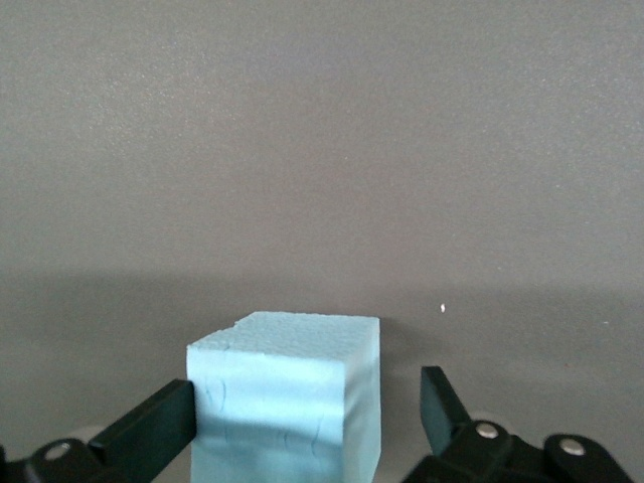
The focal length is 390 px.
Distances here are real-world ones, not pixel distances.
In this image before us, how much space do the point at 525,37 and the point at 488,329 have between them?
0.133m

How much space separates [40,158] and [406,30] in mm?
184

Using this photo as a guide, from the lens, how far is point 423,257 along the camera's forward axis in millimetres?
183

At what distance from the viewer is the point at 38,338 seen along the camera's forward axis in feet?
0.651

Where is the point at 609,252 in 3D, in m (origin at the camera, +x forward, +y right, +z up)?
(0.178, 0.131, -0.004)

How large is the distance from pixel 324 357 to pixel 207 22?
0.514 feet

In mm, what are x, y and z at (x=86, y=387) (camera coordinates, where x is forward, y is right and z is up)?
(200, -124, -75)

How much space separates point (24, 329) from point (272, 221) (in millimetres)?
141

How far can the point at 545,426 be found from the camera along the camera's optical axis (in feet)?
0.617

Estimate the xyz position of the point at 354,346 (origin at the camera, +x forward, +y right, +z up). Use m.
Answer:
(0.146, 0.011, -0.039)

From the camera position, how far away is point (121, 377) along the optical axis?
198 mm

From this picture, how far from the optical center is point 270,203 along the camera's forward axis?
184 mm

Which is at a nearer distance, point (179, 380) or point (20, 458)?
point (20, 458)

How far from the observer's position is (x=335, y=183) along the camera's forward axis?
0.182 m

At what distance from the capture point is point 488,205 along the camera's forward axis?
0.179 metres

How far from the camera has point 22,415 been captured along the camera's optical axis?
20.3 cm

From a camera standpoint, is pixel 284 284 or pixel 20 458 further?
pixel 284 284

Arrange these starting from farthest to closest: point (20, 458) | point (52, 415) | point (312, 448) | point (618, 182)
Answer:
point (52, 415)
point (618, 182)
point (312, 448)
point (20, 458)

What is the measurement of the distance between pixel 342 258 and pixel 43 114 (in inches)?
6.30

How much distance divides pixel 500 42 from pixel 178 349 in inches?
8.23

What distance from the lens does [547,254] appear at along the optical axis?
0.179m

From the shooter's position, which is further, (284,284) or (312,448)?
(284,284)

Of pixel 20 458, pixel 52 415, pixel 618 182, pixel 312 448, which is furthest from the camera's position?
pixel 52 415
